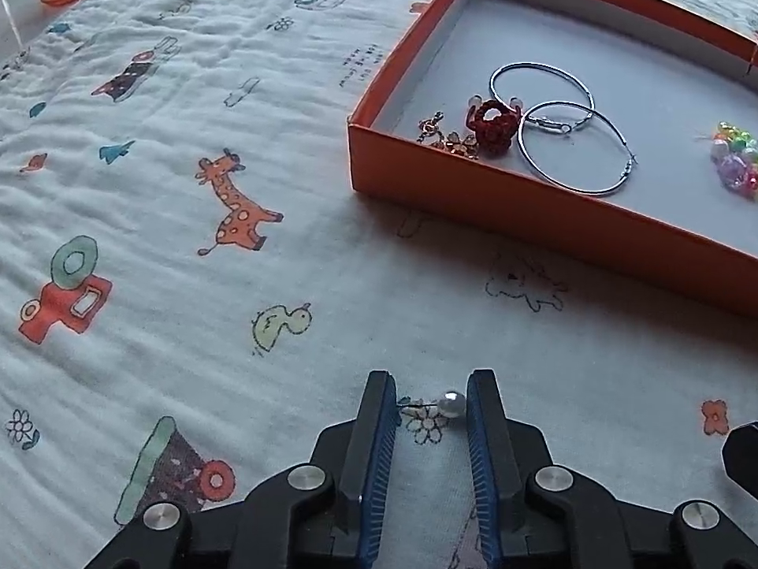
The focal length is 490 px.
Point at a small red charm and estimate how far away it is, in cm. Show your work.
Pixel: (496, 132)
Edges: (465, 124), (518, 128)
Size in the image = √((518 − 465)² + (128 − 124)²) = 53 px
Real size ≈ 2.0 cm
Depth = focal length × real size / size in the image = 490 × 2.0 / 53 = 18.5 cm
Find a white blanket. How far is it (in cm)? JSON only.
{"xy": [94, 203], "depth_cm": 15.4}
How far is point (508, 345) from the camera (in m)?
0.141
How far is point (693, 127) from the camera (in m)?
0.214
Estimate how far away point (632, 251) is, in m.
0.147
